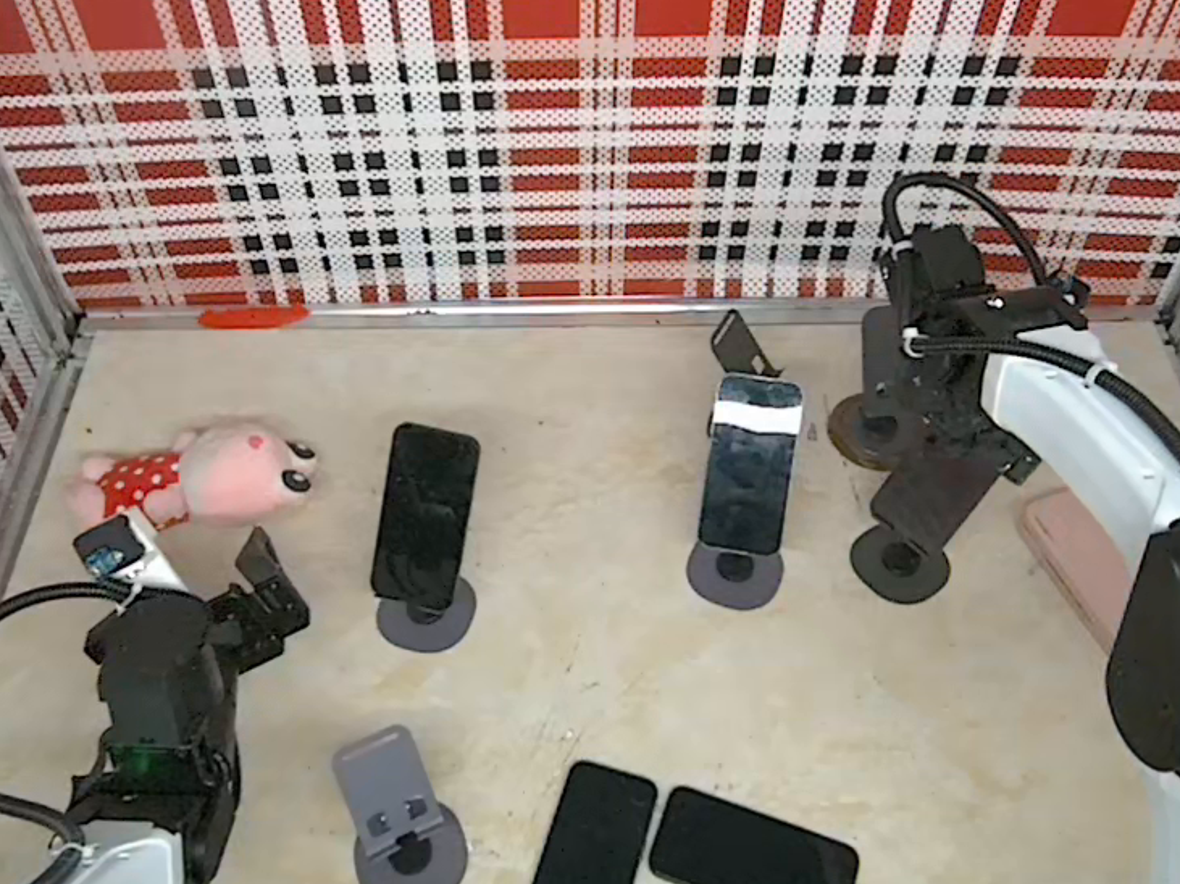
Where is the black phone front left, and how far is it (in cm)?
(596, 829), 88.3 cm
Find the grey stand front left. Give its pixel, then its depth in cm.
(409, 858), 87.3 cm
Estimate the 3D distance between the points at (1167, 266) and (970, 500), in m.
0.465
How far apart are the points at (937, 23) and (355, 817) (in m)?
0.803
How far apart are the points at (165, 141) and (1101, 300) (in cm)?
96.8
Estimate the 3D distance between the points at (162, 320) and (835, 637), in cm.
77.3
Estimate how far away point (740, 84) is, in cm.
108.4
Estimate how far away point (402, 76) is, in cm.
106.9
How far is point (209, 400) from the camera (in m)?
1.180
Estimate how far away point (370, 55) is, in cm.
104.9
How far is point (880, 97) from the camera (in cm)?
109.5
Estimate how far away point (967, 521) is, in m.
0.965
